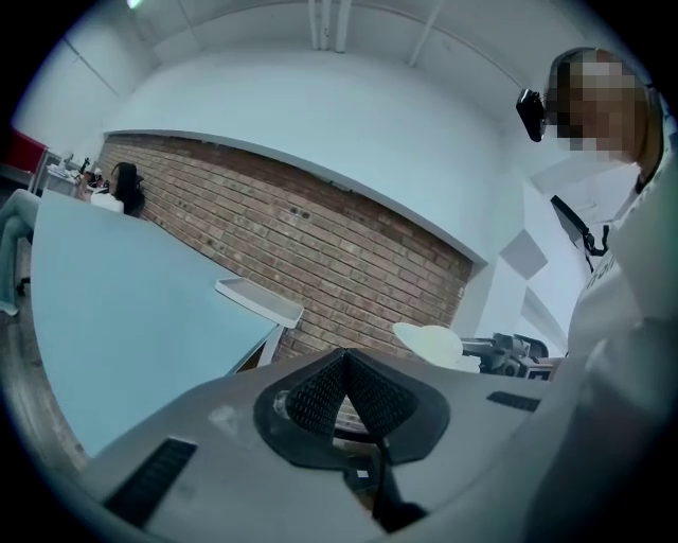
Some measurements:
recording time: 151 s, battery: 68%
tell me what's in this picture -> it's a fisheye view over a gripper in a room with a large table, a partly brick wall, someone at the right with a blurred face, and another person further back on the left.
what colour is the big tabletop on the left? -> it's a pale blue.
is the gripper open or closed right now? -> it looks closed, with the tips of its fingers touching.
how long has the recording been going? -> it's been going for 151 s.
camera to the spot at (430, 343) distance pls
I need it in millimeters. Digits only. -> 208
